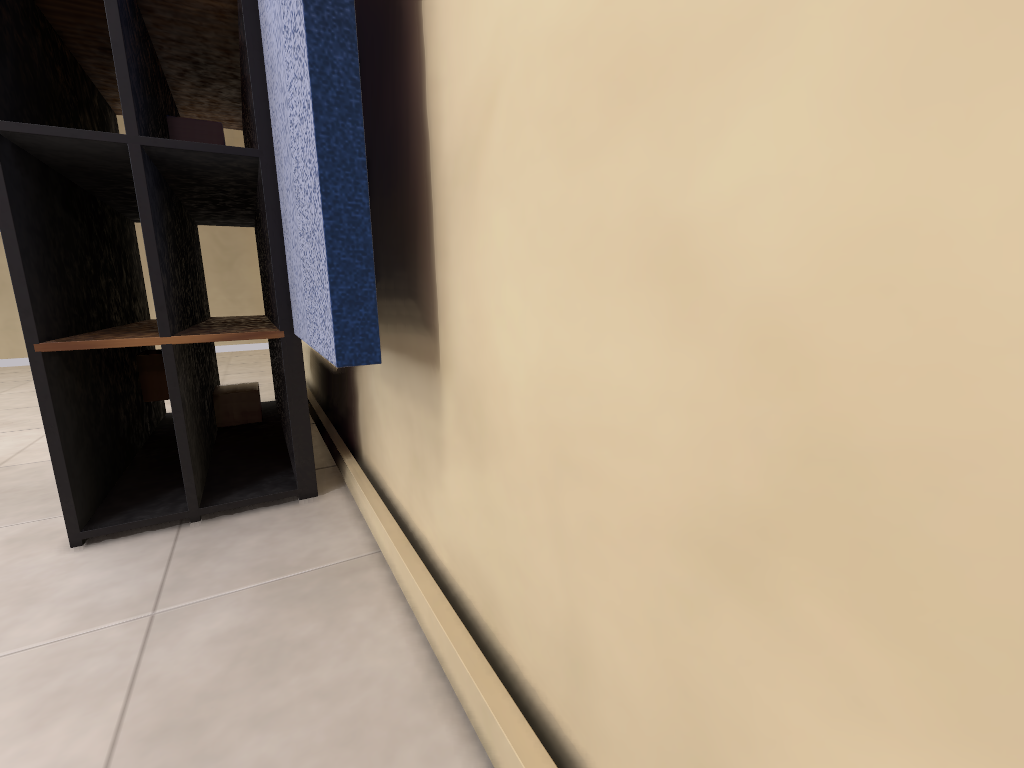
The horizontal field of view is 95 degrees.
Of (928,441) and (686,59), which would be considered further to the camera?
(686,59)

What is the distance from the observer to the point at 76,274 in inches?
64.85

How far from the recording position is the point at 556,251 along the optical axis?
550mm

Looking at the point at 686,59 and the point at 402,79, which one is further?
the point at 402,79

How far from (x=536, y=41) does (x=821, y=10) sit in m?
0.34

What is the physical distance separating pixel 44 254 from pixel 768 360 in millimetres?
1947

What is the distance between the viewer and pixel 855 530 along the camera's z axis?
29.9 cm

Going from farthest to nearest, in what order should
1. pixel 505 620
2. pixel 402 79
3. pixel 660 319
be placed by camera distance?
1. pixel 402 79
2. pixel 505 620
3. pixel 660 319

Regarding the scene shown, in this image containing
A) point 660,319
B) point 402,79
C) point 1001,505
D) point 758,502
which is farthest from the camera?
point 402,79

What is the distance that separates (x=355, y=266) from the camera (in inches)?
32.24

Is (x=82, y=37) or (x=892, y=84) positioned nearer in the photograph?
(x=892, y=84)

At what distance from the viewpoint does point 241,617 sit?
108.4 cm

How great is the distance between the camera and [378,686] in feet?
2.90

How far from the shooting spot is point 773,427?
33.9 centimetres

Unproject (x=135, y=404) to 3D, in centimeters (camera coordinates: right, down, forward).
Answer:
(-176.7, 9.6, 219.7)

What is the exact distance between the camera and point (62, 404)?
139.6 centimetres

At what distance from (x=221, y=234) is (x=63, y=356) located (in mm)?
6839

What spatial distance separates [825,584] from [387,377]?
1.18 metres

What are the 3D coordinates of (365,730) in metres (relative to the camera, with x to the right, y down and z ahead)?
(-0.249, 0.589, 0.795)

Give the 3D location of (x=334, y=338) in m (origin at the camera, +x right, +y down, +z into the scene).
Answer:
(-0.311, -0.080, 0.821)

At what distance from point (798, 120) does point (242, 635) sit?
1.28 metres

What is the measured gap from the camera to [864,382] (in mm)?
285

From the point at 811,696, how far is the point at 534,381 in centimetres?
41.3
